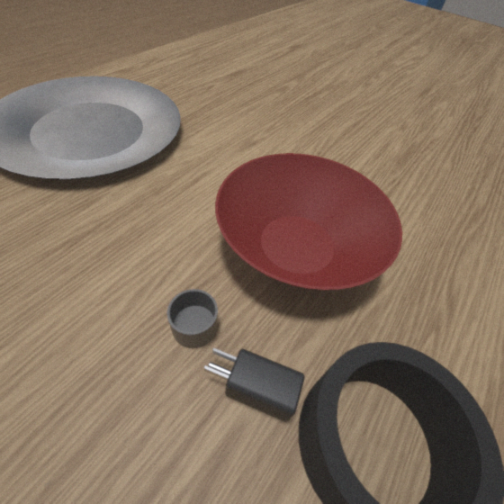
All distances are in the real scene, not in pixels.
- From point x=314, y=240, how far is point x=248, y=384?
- 6.1 inches
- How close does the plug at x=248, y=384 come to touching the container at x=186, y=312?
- 0.5 inches
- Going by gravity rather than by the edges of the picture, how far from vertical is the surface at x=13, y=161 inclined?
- 75 deg
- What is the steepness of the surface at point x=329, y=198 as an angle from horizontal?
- 46 deg
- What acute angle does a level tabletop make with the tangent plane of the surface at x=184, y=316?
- 1 deg
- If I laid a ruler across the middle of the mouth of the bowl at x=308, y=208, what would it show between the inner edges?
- 6.0 inches
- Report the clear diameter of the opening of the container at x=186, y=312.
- 1.3 inches
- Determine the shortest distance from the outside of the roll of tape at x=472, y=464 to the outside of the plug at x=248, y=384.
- 0.3 inches
